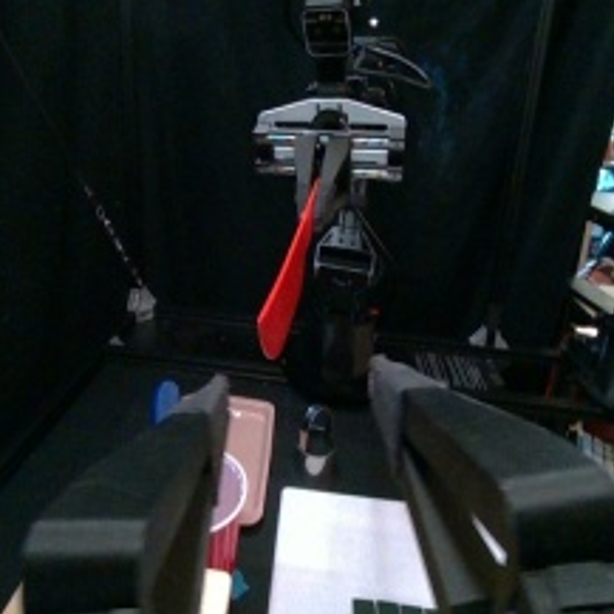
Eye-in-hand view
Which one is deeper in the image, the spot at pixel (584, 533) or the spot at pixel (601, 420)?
spot at pixel (601, 420)
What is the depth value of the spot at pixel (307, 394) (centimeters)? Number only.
75.2
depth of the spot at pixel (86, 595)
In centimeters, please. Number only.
5.7
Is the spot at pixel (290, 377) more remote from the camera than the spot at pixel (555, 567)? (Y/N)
Y
